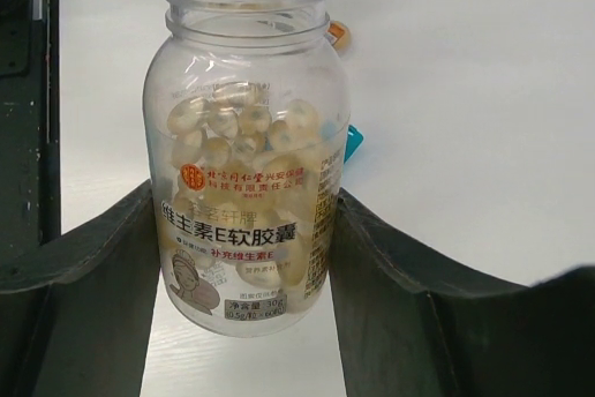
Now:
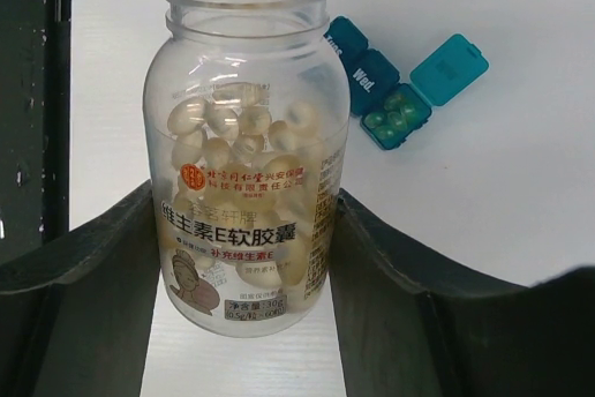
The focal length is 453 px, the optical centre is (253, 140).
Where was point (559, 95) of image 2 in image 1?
[417, 155]
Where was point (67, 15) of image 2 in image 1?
[55, 138]
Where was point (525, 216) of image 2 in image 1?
hidden
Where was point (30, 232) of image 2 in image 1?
hidden
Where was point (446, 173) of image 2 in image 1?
hidden
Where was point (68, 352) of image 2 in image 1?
on the gripper
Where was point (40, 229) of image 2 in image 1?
hidden
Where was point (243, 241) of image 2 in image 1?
moved
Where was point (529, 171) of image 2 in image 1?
[408, 209]
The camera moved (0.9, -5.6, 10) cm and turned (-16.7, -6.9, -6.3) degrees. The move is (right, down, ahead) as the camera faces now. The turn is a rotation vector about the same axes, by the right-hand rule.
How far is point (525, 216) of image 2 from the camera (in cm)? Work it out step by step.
In image 1: hidden, so can't triangulate
Depth ≈ 28.5 cm
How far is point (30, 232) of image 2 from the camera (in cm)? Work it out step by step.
In image 1: hidden, so can't triangulate
Depth ≈ 31.5 cm
